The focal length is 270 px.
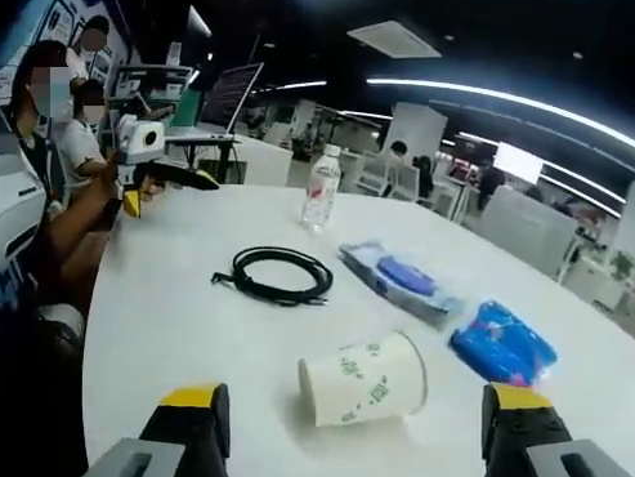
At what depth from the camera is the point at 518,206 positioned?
998 mm

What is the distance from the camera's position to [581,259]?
5.999 ft

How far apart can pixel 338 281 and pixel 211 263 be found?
0.603 feet

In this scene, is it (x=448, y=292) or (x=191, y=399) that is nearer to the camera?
(x=191, y=399)

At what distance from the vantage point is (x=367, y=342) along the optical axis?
0.194 metres

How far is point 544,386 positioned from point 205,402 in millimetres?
396

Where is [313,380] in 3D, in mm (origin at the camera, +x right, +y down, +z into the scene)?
(-4, 91, 160)

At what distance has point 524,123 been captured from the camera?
357.4 centimetres

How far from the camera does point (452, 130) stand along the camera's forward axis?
14.963ft

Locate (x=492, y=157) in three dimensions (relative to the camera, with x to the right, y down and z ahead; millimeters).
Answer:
(2257, -1136, 2981)

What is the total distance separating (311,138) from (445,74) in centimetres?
293.3

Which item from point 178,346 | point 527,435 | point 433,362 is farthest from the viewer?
point 433,362

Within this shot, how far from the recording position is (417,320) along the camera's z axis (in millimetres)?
338

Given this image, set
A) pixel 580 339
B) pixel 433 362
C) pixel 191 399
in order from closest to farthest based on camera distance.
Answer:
pixel 191 399 → pixel 433 362 → pixel 580 339

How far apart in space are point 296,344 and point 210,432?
0.636 feet

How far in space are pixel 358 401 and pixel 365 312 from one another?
0.180m

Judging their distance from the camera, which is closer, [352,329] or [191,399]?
[191,399]

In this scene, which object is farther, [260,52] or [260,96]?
[260,96]

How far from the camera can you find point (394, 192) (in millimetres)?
3222

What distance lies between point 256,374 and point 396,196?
3215mm

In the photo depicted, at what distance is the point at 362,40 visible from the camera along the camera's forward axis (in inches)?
122.46

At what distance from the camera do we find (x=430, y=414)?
19.5cm

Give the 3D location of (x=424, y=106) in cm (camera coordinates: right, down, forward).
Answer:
(192.3, -255.9, 448.3)
